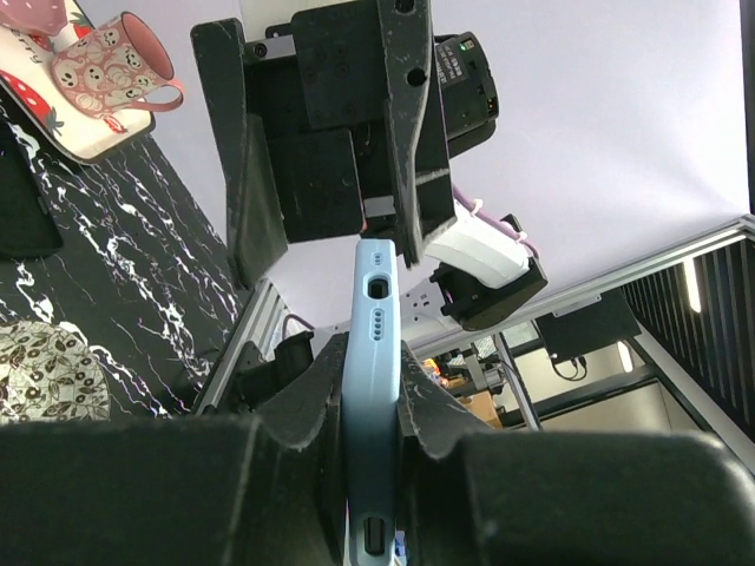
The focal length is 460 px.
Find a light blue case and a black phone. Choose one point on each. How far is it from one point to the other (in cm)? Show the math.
Light blue case: at (373, 354), depth ≈ 10.1 cm
Black phone: at (30, 236), depth ≈ 44.7 cm
Offset in the image plane ≈ 34.8 cm
Depth offset = 44.7 - 10.1 = 34.6 cm
Distance = √(offset in the image plane² + depth offset²) = √(34.8² + 34.6²) = 49.1 cm
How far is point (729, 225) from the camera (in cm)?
89.5
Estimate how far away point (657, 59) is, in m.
0.755
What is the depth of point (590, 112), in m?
0.797
